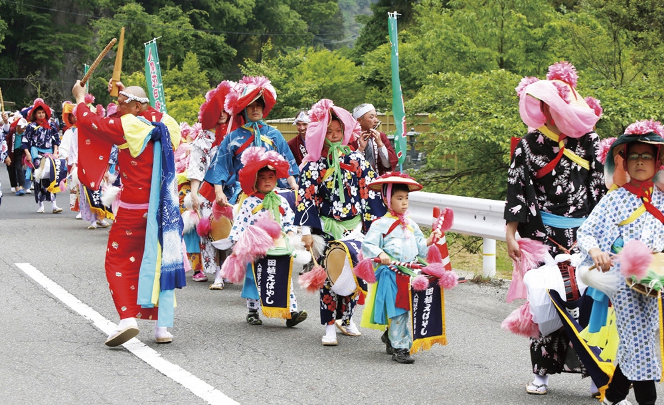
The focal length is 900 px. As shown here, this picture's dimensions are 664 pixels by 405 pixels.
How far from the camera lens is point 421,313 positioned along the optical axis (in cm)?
633

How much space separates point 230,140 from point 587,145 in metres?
4.03

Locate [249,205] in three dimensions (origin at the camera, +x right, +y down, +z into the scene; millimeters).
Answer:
(-728, 27, 8031)

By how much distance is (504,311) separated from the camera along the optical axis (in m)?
8.28

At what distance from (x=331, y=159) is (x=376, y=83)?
18756 millimetres

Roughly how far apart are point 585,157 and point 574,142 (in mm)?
117

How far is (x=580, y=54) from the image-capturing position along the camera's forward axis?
1609 cm

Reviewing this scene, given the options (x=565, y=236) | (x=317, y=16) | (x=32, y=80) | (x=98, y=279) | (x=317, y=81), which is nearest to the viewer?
(x=565, y=236)

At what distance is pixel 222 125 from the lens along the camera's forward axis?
998cm

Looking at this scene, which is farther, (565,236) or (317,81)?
(317,81)

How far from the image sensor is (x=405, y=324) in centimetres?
654

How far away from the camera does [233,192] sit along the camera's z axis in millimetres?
9367

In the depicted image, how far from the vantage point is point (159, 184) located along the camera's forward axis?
23.1 feet

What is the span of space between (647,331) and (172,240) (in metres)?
3.73

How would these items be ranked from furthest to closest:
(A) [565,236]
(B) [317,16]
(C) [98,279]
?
(B) [317,16], (C) [98,279], (A) [565,236]

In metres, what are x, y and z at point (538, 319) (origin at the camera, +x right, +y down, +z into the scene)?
(1.22, 0.69, 5.34)

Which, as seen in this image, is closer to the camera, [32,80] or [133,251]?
[133,251]

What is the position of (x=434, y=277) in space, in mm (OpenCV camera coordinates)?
(720, 524, 6348)

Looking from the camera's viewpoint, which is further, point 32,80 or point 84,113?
point 32,80

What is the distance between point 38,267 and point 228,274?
377 cm

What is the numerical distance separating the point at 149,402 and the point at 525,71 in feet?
45.0

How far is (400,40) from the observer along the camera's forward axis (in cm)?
2711

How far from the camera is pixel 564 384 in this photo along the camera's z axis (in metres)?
5.85
